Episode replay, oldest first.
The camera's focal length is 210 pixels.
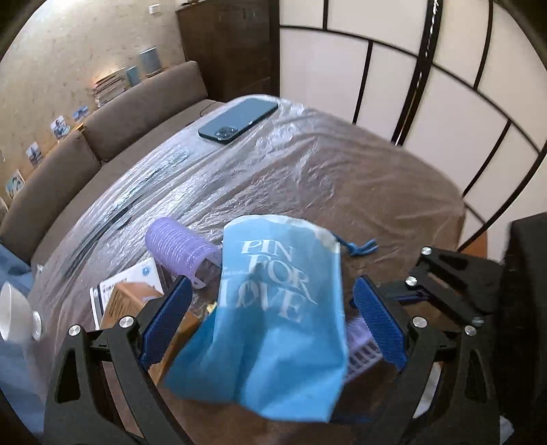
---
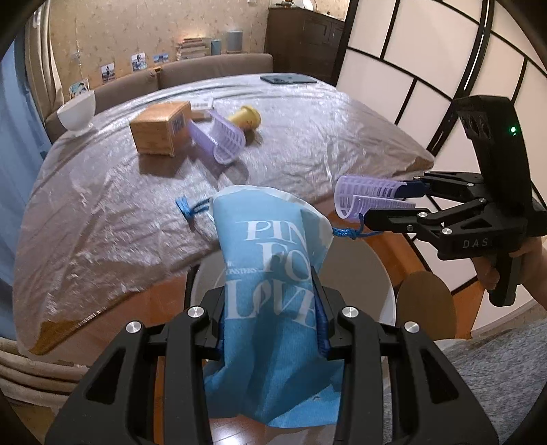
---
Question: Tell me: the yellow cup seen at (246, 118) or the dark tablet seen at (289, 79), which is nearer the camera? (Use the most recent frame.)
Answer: The yellow cup.

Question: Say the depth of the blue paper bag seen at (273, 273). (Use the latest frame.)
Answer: 9 cm.

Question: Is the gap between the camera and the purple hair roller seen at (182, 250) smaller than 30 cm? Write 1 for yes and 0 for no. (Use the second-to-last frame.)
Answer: 1

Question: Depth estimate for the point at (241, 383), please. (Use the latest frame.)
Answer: 7 cm.

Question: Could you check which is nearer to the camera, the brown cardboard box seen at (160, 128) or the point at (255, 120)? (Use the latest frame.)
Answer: The brown cardboard box seen at (160, 128).

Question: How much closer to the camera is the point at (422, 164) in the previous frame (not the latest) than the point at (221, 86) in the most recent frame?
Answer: 16 cm.

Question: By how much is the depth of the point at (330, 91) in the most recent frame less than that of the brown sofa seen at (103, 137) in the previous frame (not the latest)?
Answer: 49 cm.

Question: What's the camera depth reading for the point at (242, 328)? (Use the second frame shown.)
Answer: 7 cm.

